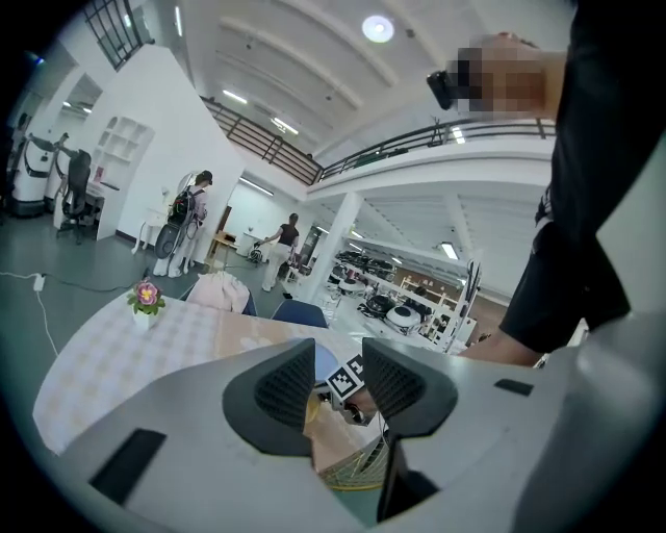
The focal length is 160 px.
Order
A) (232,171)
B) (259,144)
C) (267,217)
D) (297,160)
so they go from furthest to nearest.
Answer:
(267,217), (297,160), (259,144), (232,171)

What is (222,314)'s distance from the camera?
1.936 feet

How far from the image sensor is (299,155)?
413.2 centimetres

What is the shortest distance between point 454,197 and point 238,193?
17.735 ft

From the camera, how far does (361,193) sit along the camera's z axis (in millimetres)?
2548

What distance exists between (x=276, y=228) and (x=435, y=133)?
4957 millimetres

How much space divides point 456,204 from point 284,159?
4.426 m

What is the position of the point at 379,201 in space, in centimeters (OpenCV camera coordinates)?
(94.3, -135.2, 316.9)

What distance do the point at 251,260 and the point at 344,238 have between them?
352.0 centimetres

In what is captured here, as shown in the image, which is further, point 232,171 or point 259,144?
point 259,144

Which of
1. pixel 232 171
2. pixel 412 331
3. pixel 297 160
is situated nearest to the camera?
pixel 412 331

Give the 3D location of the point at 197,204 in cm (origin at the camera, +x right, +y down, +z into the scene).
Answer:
(-190.1, -82.7, 167.7)

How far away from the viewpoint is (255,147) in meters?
3.479

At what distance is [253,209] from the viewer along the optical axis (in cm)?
458.2

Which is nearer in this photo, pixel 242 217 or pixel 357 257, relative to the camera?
pixel 357 257

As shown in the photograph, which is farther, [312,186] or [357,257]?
[312,186]

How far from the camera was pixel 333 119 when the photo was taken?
4.676 metres

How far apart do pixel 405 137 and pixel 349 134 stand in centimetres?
292.0

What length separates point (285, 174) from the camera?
4.101m

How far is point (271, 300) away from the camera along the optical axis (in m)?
2.738

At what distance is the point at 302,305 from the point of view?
3.242 ft

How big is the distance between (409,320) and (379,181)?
6.364 ft

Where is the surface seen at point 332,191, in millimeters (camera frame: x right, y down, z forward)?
(-60, -1608, 3250)
